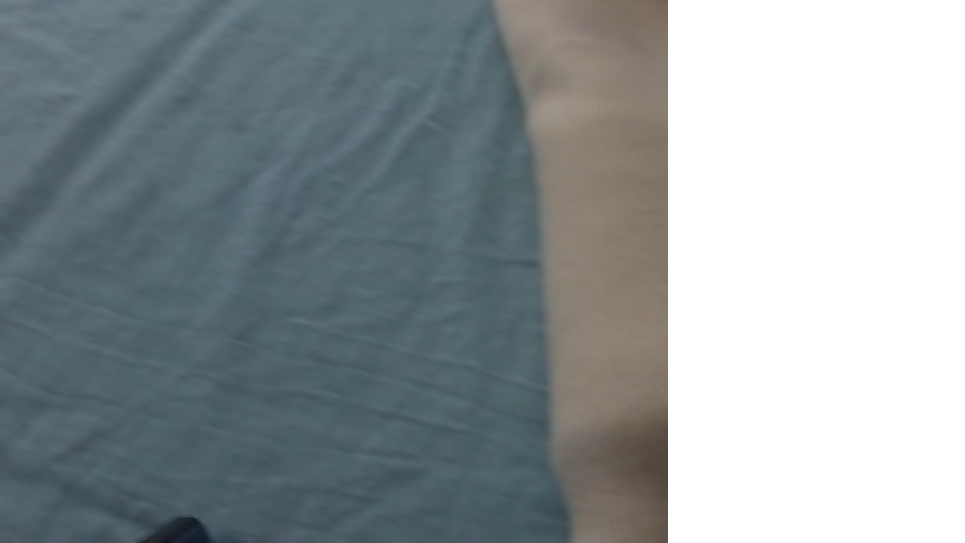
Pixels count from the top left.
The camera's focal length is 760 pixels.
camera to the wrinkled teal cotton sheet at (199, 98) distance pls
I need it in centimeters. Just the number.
26.0

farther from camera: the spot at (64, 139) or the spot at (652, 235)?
spot at (64, 139)

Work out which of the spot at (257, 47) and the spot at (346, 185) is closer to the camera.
spot at (346, 185)

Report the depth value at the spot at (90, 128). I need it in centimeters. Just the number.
24.9

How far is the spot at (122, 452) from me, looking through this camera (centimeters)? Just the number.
17.5

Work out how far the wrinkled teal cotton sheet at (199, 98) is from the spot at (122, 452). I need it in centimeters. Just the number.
13.4

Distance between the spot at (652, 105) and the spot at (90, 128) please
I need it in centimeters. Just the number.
18.2

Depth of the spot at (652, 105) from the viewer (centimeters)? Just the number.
20.3

